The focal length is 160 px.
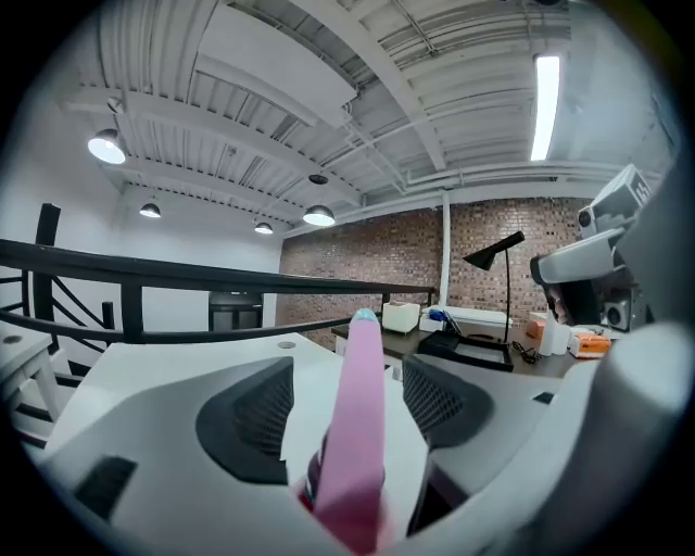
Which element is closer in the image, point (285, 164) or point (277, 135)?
point (277, 135)

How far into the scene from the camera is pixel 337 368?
1.255 feet

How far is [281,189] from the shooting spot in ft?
11.967

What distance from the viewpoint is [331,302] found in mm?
4100

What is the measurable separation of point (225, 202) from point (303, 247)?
291.2 centimetres

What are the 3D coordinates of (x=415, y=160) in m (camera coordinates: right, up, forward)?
(1.159, 2.004, 2.330)

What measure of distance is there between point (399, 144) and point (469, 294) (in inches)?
106.16

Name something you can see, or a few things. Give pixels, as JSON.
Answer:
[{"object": "bottle", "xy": [355, 434]}]

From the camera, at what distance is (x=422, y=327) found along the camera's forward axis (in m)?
0.833

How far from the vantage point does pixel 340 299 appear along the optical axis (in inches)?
155.23

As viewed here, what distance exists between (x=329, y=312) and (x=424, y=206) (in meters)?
3.253

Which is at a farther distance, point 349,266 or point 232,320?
point 232,320

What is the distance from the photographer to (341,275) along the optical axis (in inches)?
164.44

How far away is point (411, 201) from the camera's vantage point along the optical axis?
10.108ft

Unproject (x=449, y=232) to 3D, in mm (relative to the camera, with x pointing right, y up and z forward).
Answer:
(1793, 785, 2571)

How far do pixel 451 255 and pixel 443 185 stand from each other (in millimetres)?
1256

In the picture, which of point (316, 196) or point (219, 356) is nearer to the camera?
point (219, 356)

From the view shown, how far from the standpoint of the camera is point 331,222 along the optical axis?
103.30 inches
